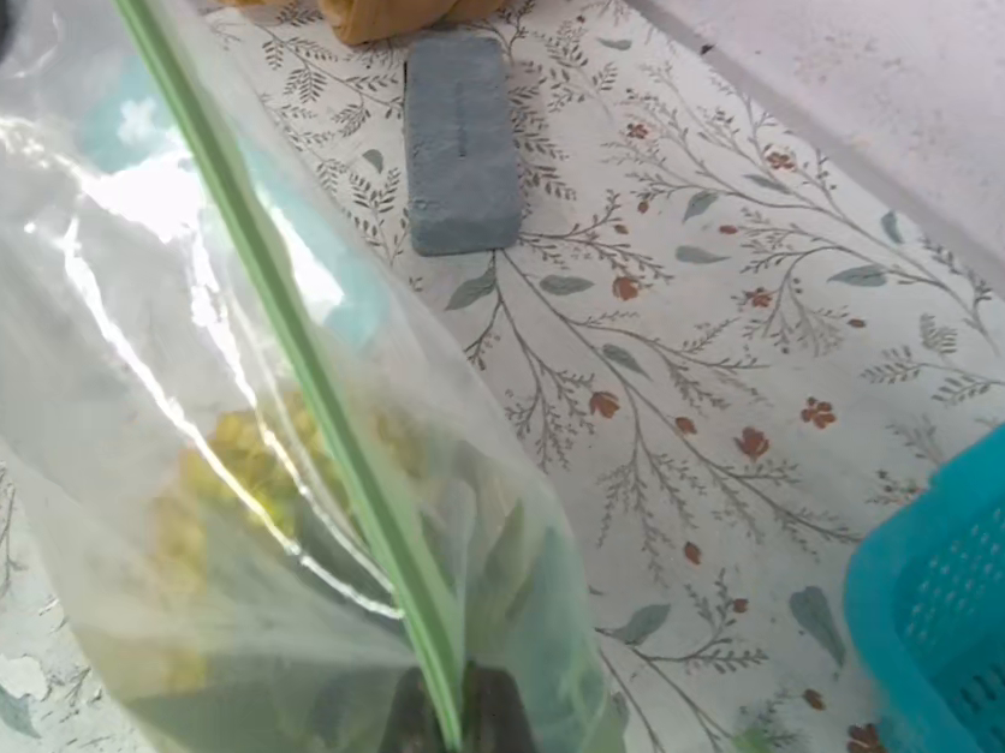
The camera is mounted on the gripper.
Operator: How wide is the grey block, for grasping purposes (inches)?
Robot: The physical width of the grey block comes out to 2.6 in.
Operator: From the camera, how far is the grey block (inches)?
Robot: The grey block has a depth from the camera of 21.3 in.
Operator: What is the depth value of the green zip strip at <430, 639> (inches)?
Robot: In camera coordinates, the green zip strip at <430, 639> has a depth of 3.6 in.
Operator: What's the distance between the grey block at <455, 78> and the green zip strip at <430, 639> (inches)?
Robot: Measured point to point, the grey block at <455, 78> and the green zip strip at <430, 639> are 18.7 in apart.
